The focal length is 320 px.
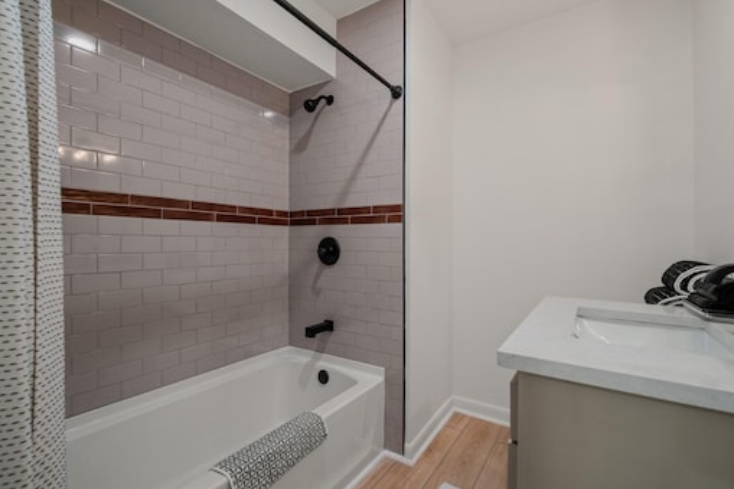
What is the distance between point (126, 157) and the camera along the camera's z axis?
1.45 m

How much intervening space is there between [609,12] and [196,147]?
7.55 ft

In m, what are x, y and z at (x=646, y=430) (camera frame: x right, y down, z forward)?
(0.51, 0.34, 0.54)

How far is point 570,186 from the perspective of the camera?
5.54 feet

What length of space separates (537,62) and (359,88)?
41.9 inches

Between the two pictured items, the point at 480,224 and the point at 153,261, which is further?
the point at 480,224

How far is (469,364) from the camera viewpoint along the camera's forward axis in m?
2.04

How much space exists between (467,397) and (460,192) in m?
1.35

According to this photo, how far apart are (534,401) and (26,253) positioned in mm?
1092

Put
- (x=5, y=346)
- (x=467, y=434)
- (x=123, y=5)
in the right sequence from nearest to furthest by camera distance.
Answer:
(x=5, y=346) < (x=123, y=5) < (x=467, y=434)

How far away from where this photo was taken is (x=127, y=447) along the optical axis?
1395 millimetres

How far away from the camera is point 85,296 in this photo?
1362 mm

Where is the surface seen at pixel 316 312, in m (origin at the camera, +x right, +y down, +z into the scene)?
(-0.30, 0.42, 2.01)

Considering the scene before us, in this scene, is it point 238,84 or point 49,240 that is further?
point 238,84

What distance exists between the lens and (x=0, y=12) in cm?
66

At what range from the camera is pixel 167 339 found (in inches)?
63.1

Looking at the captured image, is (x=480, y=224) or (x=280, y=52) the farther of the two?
(x=480, y=224)

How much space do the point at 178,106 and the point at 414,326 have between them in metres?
1.62

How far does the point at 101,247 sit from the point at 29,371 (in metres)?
0.85

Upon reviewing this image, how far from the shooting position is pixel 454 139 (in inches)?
81.7

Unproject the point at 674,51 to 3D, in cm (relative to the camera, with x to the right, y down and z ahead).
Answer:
(152, -95, 143)

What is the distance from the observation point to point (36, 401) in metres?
0.72

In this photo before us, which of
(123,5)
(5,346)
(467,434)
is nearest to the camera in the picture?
(5,346)
